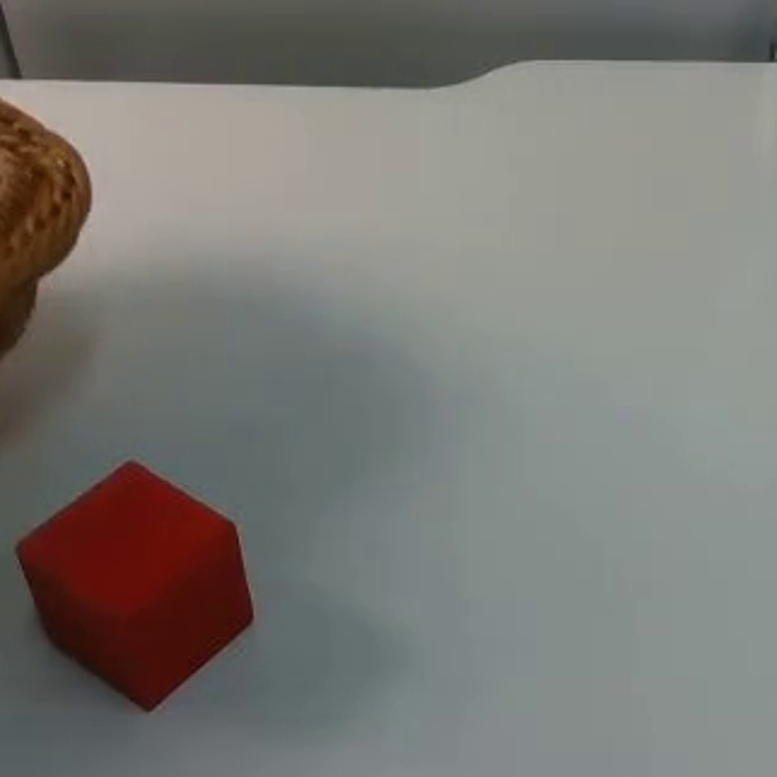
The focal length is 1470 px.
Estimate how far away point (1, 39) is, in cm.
80.0
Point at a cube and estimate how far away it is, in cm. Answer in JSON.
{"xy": [136, 570], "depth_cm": 45.7}
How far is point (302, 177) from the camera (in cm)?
68.6
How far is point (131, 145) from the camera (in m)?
0.70
